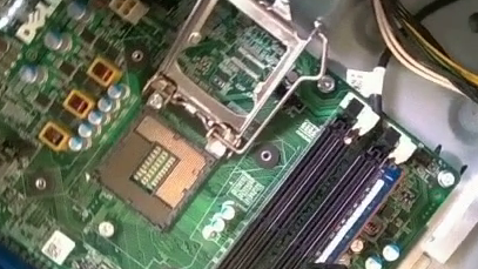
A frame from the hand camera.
| the open processor socket - width (centimetres) | 4.0 |
| point-to-point distance the open processor socket located at (163, 165)–the green motherboard located at (58, 100) (centimetres) | 5.7 |
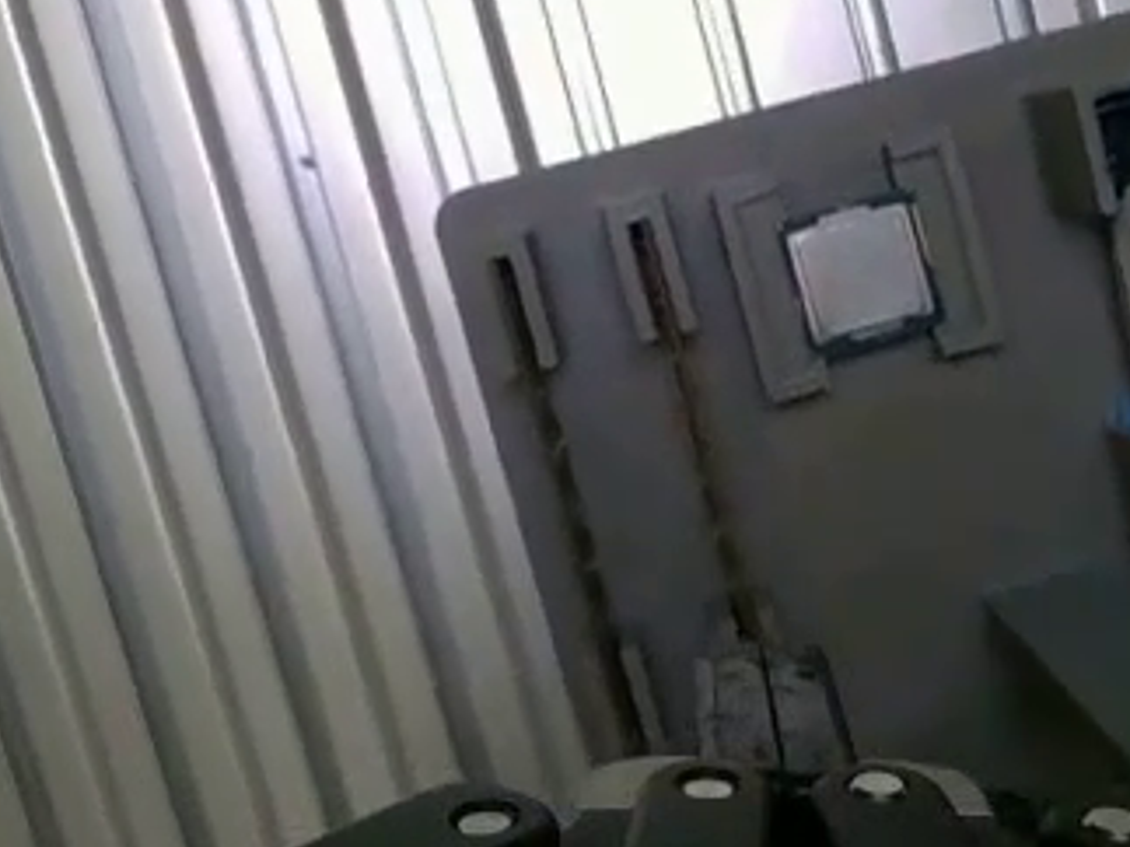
| the small square chip - width (centimetres) | 3.4 |
| point-to-point distance the ram located at (711, 509)–the grey holder located at (939, 509) (centimetres) | 6.2 |
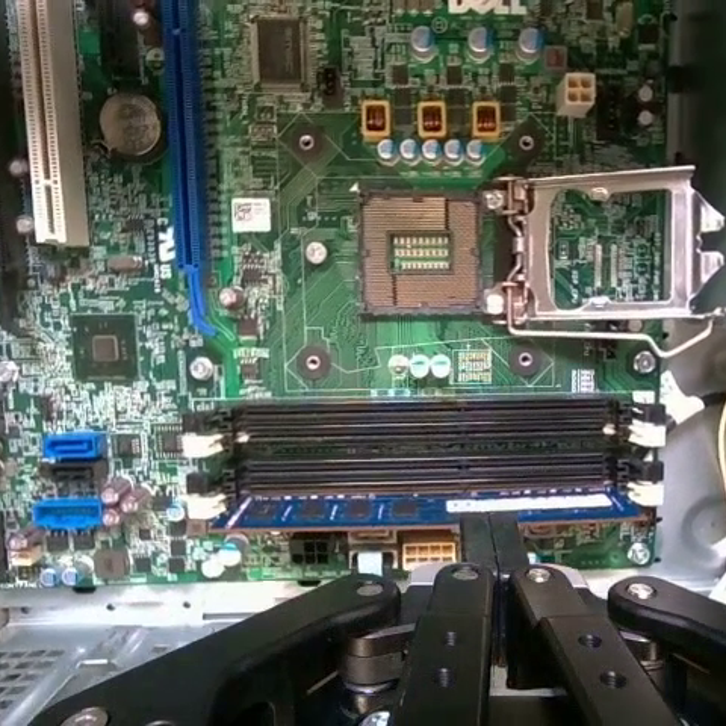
| point-to-point distance the open processor socket located at (422, 251)–the ram located at (386, 507) (centimetres) | 8.8 |
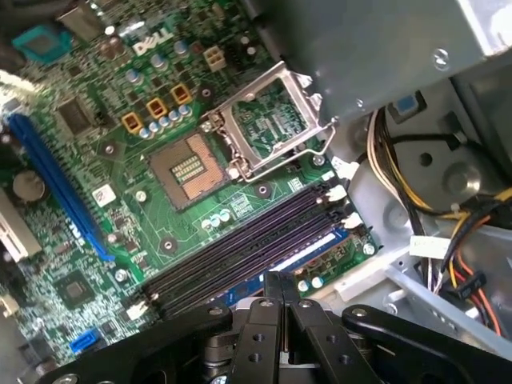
| point-to-point distance the ram located at (308, 250)–the open processor socket located at (190, 168) (centimetres) | 9.4 |
